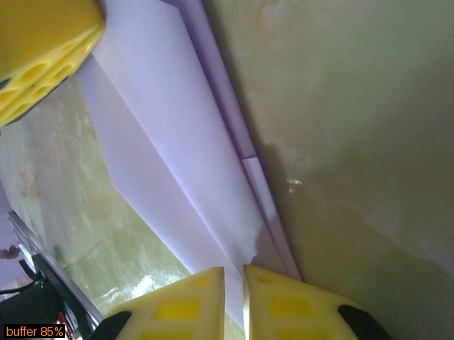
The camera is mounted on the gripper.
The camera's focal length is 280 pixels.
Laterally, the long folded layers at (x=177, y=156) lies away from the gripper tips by 20 mm left.
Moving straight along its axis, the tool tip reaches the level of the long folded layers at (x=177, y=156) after 23 mm.
